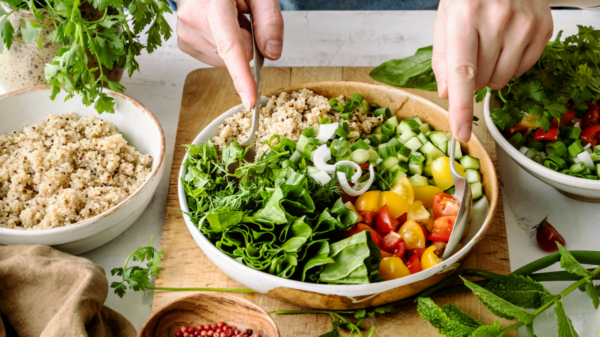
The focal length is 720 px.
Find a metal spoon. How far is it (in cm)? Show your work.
Pixel: (257, 105)
Edge pixels: (251, 14), (251, 162)
Size in the image = 162 - 14 = 148 px
Physical size ~ 13.0 cm
Distance = focal length * physical size / size in the image = 720 * 13.0 / 148 = 63.2 cm
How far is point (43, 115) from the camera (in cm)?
67.2
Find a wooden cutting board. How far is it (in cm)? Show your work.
Pixel: (204, 273)
Edge pixels: (174, 163), (504, 321)
Size in the image = sqrt((504 - 174)**2 + (321 - 163)**2) = 366 px
Physical size ~ 31.5 cm
Distance = focal length * physical size / size in the image = 720 * 31.5 / 366 = 62.0 cm
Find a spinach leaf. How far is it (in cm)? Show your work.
Pixel: (408, 71)
Edge pixels: (369, 74), (432, 69)
Size in the image = sqrt((432 - 369)**2 + (74 - 69)**2) = 63 px
Physical size ~ 6.5 cm
Distance = focal length * physical size / size in the image = 720 * 6.5 / 63 = 74.3 cm
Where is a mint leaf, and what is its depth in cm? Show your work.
Pixel: (498, 303)
Edge pixels: (460, 277), (530, 322)
Size in the image = sqrt((530 - 460)**2 + (322 - 277)**2) = 83 px
Physical size ~ 5.8 cm
Distance = focal length * physical size / size in the image = 720 * 5.8 / 83 = 50.3 cm
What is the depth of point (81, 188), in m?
0.61
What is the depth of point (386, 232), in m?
0.57
